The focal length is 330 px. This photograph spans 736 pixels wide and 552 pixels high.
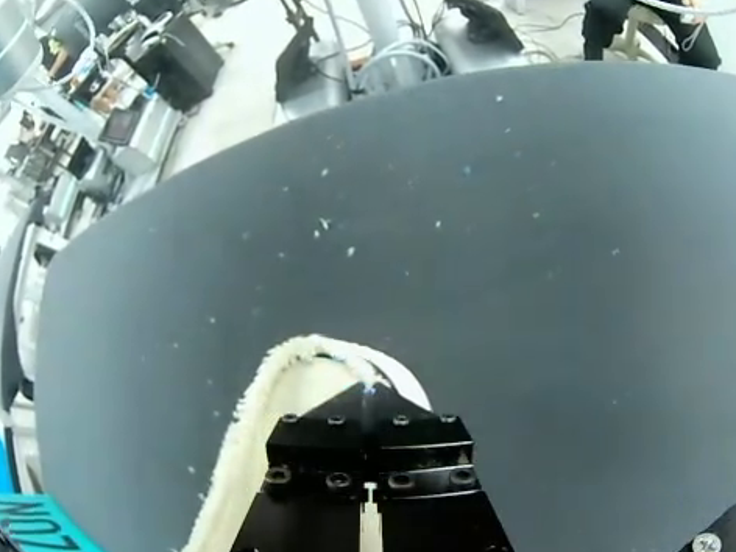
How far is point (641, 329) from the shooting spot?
0.387 ft

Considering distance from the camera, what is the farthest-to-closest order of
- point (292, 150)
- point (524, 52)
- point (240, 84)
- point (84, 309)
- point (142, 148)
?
point (240, 84) > point (142, 148) > point (524, 52) > point (84, 309) > point (292, 150)

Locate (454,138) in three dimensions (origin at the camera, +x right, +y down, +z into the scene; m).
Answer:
(0.052, -0.082, 0.180)

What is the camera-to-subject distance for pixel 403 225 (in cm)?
17.4

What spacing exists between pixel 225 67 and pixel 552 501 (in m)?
2.467

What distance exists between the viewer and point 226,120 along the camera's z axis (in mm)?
1492

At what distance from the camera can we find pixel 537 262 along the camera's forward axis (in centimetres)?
14.6

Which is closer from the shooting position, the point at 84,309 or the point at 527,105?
the point at 527,105

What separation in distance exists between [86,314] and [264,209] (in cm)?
26.4

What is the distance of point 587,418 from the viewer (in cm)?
11.6

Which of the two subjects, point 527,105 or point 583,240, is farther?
point 527,105

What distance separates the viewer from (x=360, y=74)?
30.93 inches

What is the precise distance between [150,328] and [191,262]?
0.065 meters

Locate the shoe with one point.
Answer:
[283, 395]

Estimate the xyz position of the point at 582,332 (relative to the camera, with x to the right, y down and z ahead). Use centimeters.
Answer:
(10.0, 2.7, 12.9)

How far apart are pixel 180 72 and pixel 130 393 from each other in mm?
2003

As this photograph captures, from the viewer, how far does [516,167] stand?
0.163 metres

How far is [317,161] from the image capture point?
0.208 m
